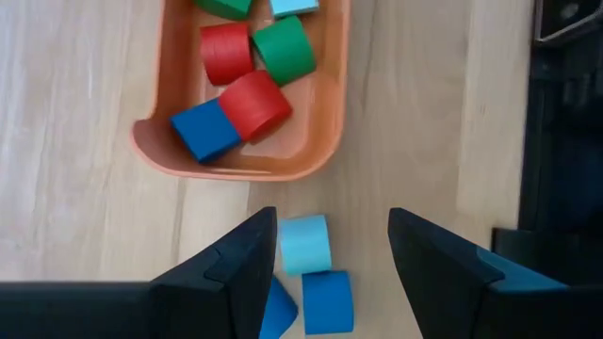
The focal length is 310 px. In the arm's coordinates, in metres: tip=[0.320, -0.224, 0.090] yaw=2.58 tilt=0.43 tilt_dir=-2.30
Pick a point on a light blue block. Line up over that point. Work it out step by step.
Light blue block: pixel (302, 231)
Spot straight below the gripper: (308, 211)
Gap right in the image ≈ -0.005 m
Gap up in the image ≈ -0.011 m
Image right, in the arm's axes = (cos(yaw), sin(yaw)) = (cos(2.58), sin(2.58)) = (-0.846, 0.533)
Image up, in the arm's axes = (-sin(yaw), cos(yaw)) = (-0.533, -0.846)
Move = gap right × image right + gap up × image up = -0.005 × (-0.846, 0.533) + (-0.011) × (-0.533, -0.846) = (0.010, 0.007) m
Goal = tip + move = (0.320, -0.224) + (0.010, 0.007) = (0.330, -0.217) m
Distance to move = √(0.010² + 0.007²) = 0.012 m
Lined up already (within 0.02 m)? 0.012 < 0.02, so yes
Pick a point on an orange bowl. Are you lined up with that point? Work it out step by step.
Orange bowl: pixel (284, 156)
Spot straight below the gripper: (308, 211)
Gap right in the image ≈ -0.017 m
Gap up in the image ≈ 0.037 m
Image right, in the arm's axes = (cos(yaw), sin(yaw)) = (cos(2.58), sin(2.58)) = (-0.846, 0.533)
Image up, in the arm's axes = (-sin(yaw), cos(yaw)) = (-0.533, -0.846)
Move = gap right × image right + gap up × image up = -0.017 × (-0.846, 0.533) + 0.037 × (-0.533, -0.846) = (-0.005, -0.040) m
Goal = tip + move = (0.320, -0.224) + (-0.005, -0.040) = (0.315, -0.264) m
Distance to move = √((-0.005)² + (-0.040)²) = 0.040 m
Lined up (within 0.02 m)? 0.040 ≥ 0.02, so no
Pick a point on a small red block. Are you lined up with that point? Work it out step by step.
Small red block: pixel (254, 104)
Spot straight below the gripper: (308, 211)
Gap right in the image ≈ -0.034 m
Gap up in the image ≈ 0.064 m
Image right, in the arm's axes = (cos(yaw), sin(yaw)) = (cos(2.58), sin(2.58)) = (-0.846, 0.533)
Image up, in the arm's axes = (-sin(yaw), cos(yaw)) = (-0.533, -0.846)
Move = gap right × image right + gap up × image up = -0.034 × (-0.846, 0.533) + 0.064 × (-0.533, -0.846) = (-0.005, -0.072) m
Goal = tip + move = (0.320, -0.224) + (-0.005, -0.072) = (0.315, -0.296) m
Distance to move = √((-0.005)² + (-0.072)²) = 0.072 m
Lined up (within 0.02 m)? 0.072 ≥ 0.02, so no
